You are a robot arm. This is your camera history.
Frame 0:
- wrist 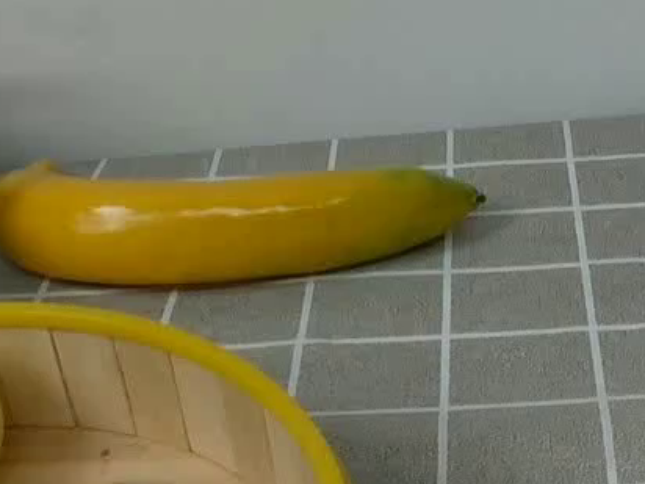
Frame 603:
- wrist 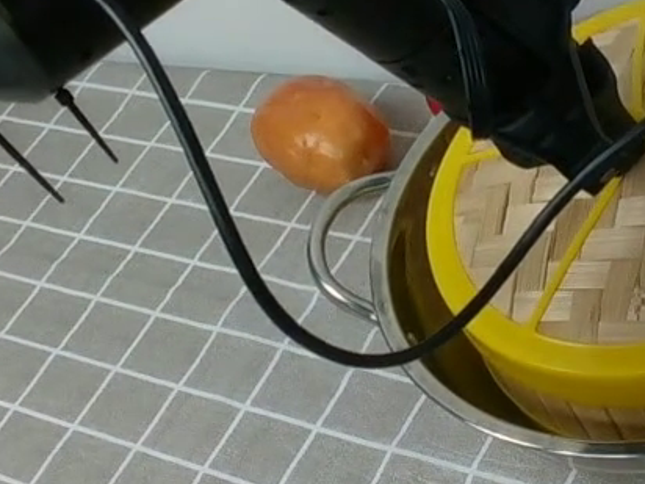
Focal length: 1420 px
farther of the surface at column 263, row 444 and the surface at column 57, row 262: the surface at column 57, row 262
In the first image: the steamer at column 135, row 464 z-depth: 40.0cm
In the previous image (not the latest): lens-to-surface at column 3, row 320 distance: 39.4cm
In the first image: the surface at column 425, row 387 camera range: 43.3cm
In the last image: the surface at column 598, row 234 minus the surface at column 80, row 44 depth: 17.6cm
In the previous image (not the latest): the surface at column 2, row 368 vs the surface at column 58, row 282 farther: the surface at column 58, row 282
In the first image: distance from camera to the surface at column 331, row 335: 46.4cm
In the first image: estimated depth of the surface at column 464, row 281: 48.4cm
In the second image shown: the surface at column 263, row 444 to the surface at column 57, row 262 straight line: 22.7cm
